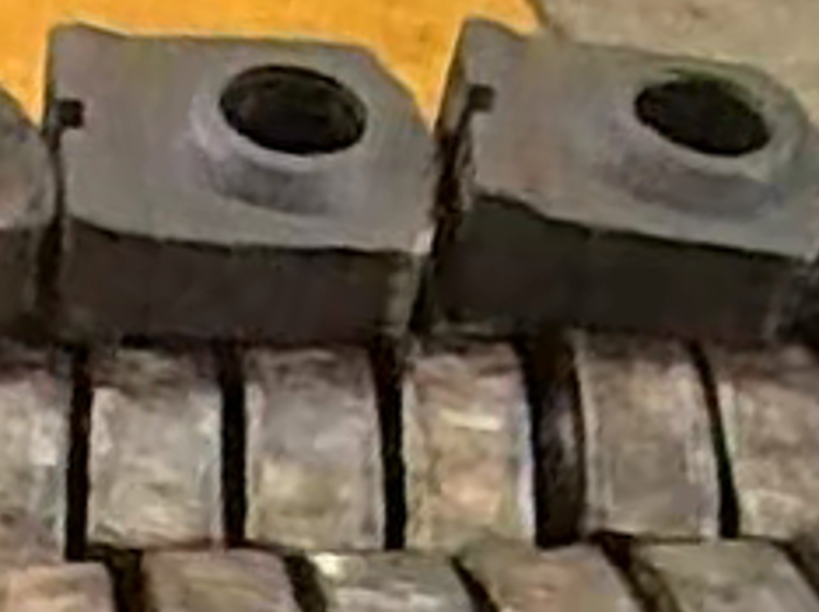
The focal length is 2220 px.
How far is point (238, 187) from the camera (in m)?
1.057
